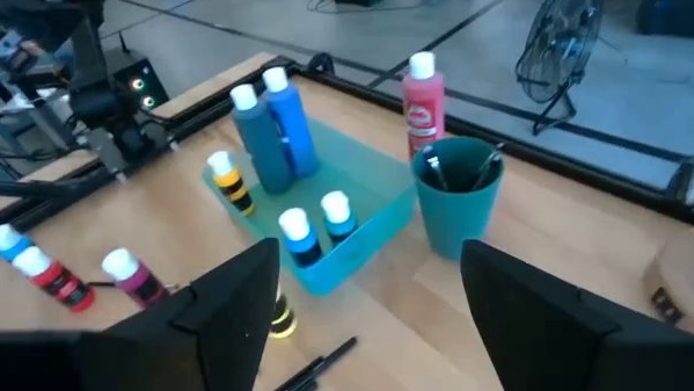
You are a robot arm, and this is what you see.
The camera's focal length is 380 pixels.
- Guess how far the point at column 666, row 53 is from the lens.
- 2.091 m.
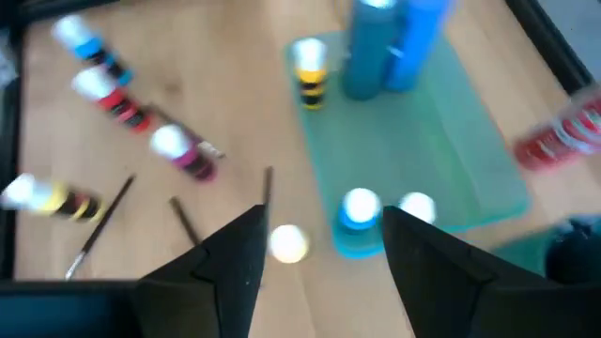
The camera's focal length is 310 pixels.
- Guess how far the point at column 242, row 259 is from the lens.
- 0.074 m.
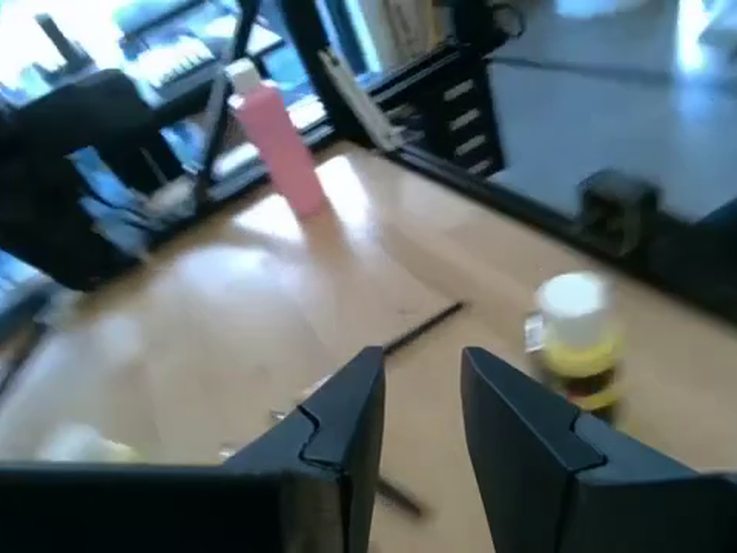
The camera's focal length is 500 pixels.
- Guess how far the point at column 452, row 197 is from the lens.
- 0.485 m.
